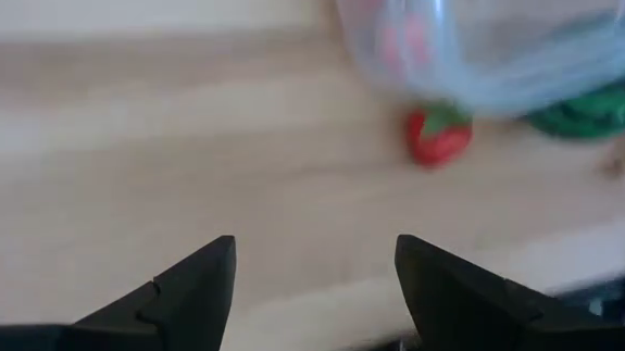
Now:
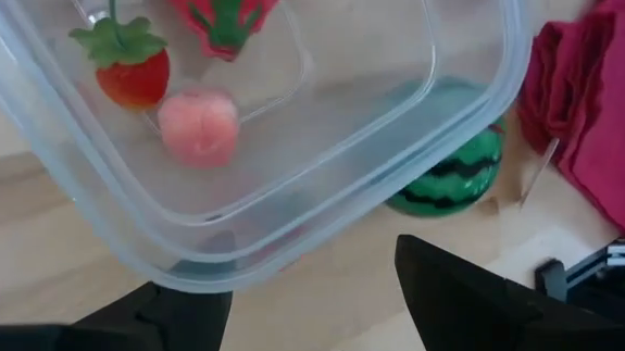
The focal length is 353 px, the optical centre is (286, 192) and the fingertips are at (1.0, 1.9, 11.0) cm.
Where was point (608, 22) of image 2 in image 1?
out of view
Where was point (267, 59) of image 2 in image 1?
out of view
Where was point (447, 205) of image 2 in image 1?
[604, 124]
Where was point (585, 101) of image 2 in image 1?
out of view
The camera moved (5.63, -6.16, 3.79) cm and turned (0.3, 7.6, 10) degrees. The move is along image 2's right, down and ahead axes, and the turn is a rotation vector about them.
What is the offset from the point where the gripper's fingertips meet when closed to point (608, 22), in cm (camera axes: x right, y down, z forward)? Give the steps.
Match in image 1: out of view, so can't triangulate
Depth by eye ≈ 19.8 cm
Right of the camera ≈ 18.2 cm
Down from the camera ≈ -9.7 cm
From the fingertips = (right, down, depth) − fingertips = (18.2, -9.7, 19.8) − (1.0, 1.9, 11.0) = (17.2, -11.6, 8.8) cm
Would closing now pinch that exact spot? no
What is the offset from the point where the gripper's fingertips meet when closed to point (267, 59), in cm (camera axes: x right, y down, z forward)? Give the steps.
Match in image 1: out of view, so can't triangulate
Depth by eye ≈ 15.6 cm
Right of the camera = (x − centre x) × depth / focal length = (267 − 286) × 15.6 / 353 = -0.8 cm
Down from the camera = (y − centre y) × depth / focal length = (59 − 192) × 15.6 / 353 = -5.9 cm
From the fingertips = (right, down, depth) − fingertips = (-0.8, -5.9, 15.6) − (1.0, 1.9, 11.0) = (-1.8, -7.8, 4.6) cm
Would closing now pinch that exact spot? no
